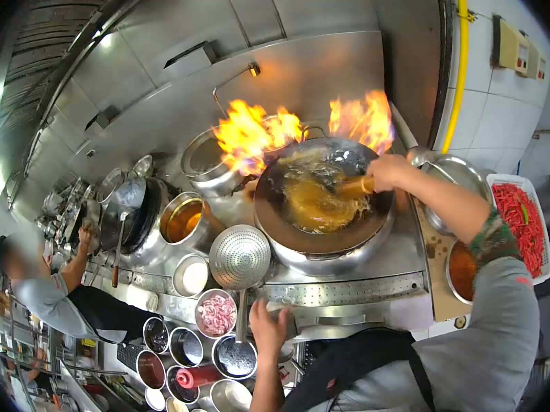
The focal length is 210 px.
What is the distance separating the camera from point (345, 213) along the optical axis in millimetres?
654

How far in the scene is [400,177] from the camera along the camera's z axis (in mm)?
358

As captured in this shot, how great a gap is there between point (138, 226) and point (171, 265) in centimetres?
26.1

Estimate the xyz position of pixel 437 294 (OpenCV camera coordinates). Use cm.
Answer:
(50.9, 27.5, 46.9)

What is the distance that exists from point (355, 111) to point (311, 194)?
14.22 inches

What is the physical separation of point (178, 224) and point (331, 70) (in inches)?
41.20

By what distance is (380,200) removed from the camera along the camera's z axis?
0.59 metres

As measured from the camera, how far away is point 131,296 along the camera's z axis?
29.26 inches

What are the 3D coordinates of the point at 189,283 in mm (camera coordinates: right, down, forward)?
(-331, 302, 735)

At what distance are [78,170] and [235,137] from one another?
100.77 inches

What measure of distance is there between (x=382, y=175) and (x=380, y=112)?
0.36 meters

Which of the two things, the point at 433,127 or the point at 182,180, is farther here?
the point at 182,180

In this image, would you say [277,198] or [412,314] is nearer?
[412,314]

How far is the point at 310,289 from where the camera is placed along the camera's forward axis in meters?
0.67

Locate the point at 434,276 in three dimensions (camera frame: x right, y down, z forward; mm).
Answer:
(503, 222, 499)

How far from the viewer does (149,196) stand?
0.96 m

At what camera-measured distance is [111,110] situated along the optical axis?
3.439 ft

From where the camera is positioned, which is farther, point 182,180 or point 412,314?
point 182,180

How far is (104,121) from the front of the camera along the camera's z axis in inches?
42.43

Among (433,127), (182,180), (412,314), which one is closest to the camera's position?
(412,314)

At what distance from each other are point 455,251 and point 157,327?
1.07m

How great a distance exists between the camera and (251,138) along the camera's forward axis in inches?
30.18

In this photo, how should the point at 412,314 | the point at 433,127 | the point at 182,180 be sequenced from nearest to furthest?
1. the point at 412,314
2. the point at 433,127
3. the point at 182,180
